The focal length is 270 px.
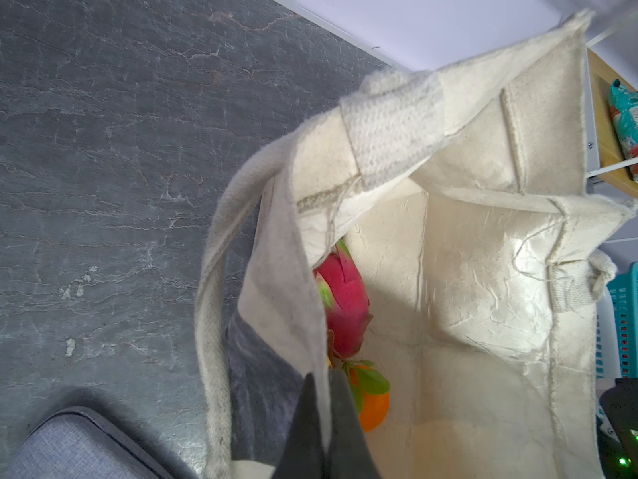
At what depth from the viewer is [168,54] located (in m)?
0.328

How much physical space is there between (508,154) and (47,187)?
0.386m

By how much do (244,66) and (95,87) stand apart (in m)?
0.173

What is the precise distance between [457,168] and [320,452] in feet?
0.559

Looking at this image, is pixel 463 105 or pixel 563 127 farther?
pixel 563 127

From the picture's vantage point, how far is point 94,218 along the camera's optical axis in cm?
27.2

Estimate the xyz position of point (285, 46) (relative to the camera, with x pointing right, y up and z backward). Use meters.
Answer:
(-0.050, 0.267, -0.395)

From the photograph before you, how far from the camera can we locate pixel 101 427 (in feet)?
0.763

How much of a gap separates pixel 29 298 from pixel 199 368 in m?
0.162

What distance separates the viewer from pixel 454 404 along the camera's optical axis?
276mm

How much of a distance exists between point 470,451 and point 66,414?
1.151 ft

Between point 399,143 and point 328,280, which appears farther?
point 328,280

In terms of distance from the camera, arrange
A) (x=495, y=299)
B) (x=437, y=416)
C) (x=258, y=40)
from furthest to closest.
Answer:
(x=258, y=40), (x=437, y=416), (x=495, y=299)

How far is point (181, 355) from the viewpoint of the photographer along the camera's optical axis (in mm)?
280

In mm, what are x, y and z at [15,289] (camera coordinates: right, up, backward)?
(-272, -41, -241)

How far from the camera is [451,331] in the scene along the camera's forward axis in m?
0.303

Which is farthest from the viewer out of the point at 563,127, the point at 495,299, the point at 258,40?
the point at 258,40

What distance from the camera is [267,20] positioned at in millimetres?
392

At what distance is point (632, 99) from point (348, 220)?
52.7cm

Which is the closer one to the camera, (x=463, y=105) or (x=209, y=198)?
(x=463, y=105)

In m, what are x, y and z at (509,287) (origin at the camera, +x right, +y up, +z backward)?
(0.174, -0.040, -0.245)

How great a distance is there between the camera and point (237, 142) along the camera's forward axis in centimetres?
34.3

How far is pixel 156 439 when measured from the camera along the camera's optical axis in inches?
10.29
